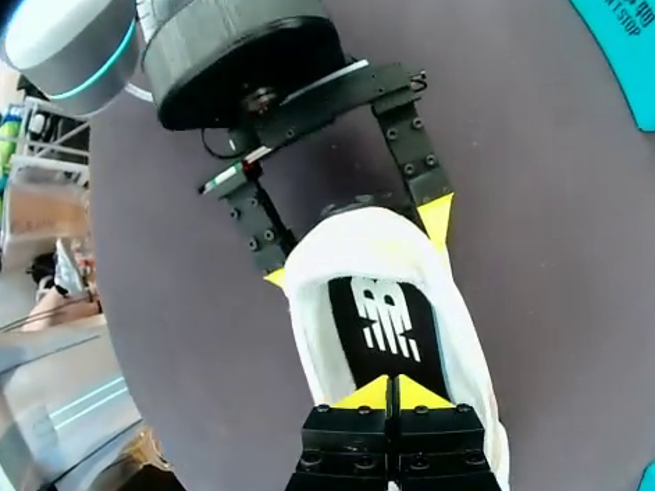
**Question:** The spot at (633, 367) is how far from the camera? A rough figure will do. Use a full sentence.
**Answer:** The z-distance from the camera to the spot at (633, 367) is 13 cm.

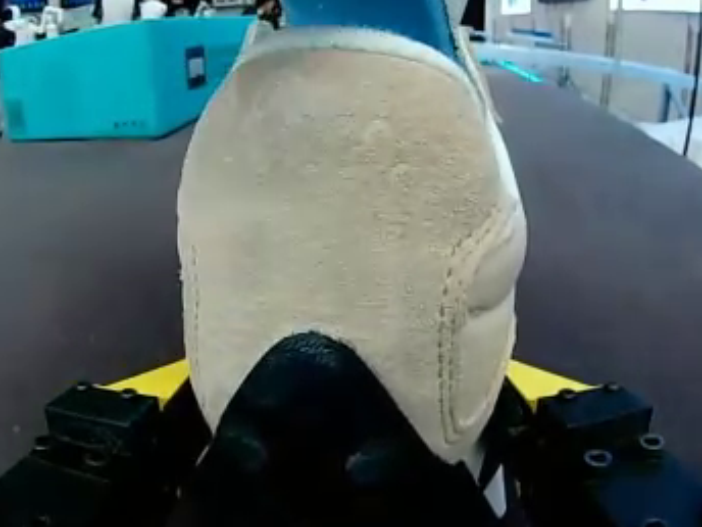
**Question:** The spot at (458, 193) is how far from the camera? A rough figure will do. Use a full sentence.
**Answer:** The z-distance from the camera to the spot at (458, 193) is 6 cm.

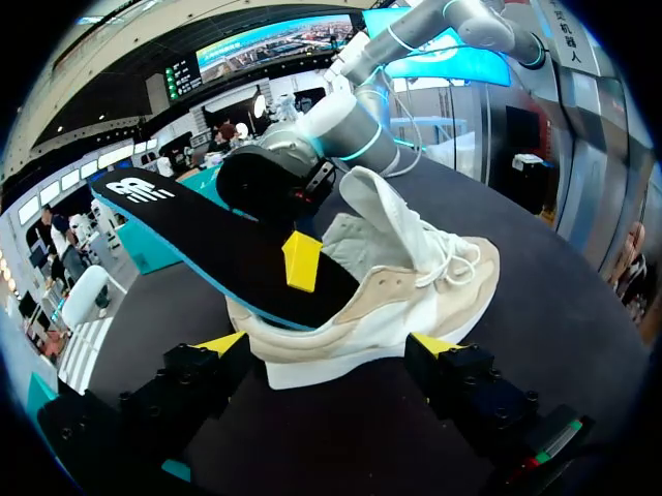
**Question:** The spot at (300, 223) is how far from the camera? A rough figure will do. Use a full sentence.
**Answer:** The z-distance from the camera to the spot at (300, 223) is 18 cm.

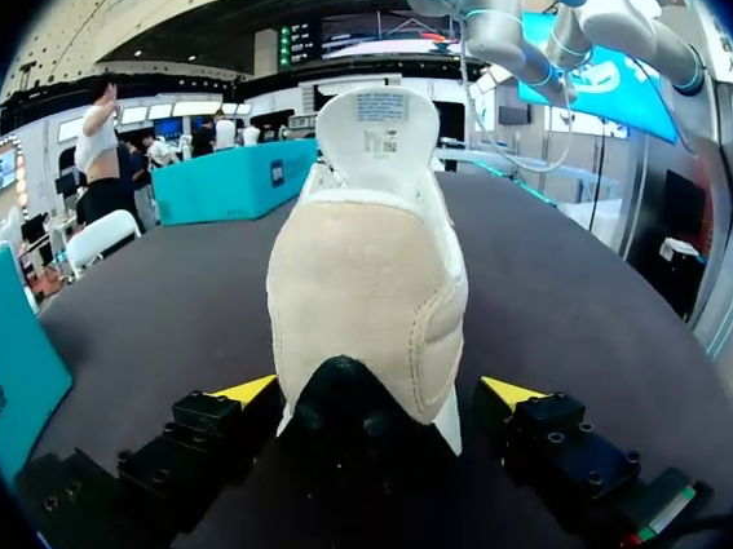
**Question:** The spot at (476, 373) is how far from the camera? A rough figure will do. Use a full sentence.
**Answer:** The z-distance from the camera to the spot at (476, 373) is 16 cm.

